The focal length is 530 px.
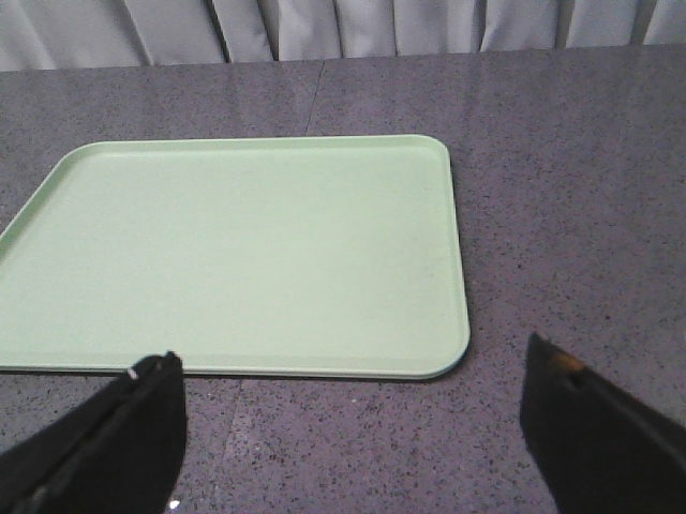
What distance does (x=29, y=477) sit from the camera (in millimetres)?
70

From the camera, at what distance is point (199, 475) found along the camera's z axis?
0.297 meters

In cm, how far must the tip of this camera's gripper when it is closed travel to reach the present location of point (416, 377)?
21.3

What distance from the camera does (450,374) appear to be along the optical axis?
12.97 inches

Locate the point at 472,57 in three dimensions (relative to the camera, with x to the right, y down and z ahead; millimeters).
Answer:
(162, -229, 648)

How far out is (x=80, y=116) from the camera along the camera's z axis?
620 millimetres

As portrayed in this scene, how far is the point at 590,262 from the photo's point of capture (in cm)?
38.7

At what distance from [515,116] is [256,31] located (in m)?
0.341

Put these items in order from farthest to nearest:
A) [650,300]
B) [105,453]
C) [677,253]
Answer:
[677,253] > [650,300] > [105,453]

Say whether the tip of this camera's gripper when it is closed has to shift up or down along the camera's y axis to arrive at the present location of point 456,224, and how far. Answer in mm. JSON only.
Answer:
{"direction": "up", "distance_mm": 48}

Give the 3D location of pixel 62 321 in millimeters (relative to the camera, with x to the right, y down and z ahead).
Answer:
(-199, 56, 383)

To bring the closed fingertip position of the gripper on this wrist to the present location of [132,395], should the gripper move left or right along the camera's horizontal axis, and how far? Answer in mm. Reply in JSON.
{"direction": "left", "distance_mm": 39}

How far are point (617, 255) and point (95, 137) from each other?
0.521m

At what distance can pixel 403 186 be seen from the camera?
0.467 meters

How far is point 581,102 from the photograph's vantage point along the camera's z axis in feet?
1.805

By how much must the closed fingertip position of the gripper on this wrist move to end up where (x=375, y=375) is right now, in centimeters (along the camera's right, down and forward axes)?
(1.9, 4.9, 20.9)

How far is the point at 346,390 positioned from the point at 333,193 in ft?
0.641

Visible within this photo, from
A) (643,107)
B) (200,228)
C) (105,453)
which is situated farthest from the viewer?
(643,107)

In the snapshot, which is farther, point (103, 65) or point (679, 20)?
point (103, 65)

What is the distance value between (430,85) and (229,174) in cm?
26.0

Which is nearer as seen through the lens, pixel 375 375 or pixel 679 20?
pixel 375 375

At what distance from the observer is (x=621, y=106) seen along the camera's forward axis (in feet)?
1.761

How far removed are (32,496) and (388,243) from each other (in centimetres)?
35.9

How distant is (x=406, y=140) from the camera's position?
50.8 cm

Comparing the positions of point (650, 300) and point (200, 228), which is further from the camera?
point (200, 228)

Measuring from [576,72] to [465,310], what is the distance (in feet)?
1.273

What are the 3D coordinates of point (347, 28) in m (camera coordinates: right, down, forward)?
(0.010, -0.269, 0.659)
